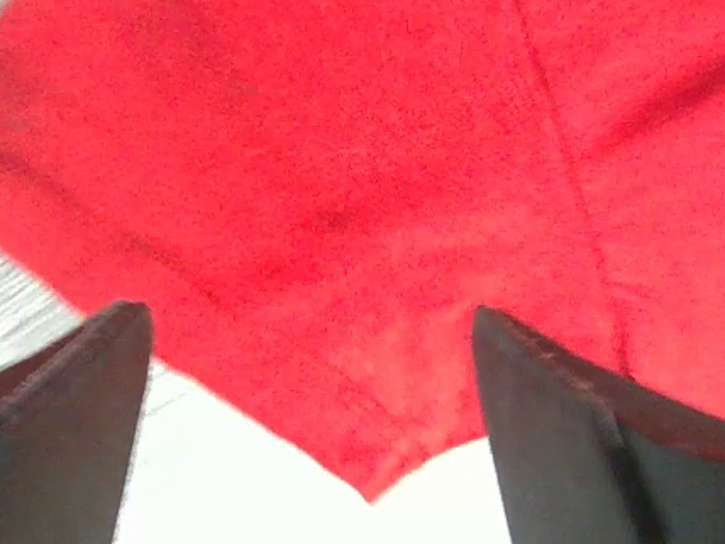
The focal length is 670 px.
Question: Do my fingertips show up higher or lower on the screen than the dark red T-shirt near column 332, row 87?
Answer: Lower.

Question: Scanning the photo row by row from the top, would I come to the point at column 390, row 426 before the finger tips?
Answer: No.

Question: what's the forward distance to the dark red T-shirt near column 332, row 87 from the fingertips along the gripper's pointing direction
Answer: ~65 millimetres.

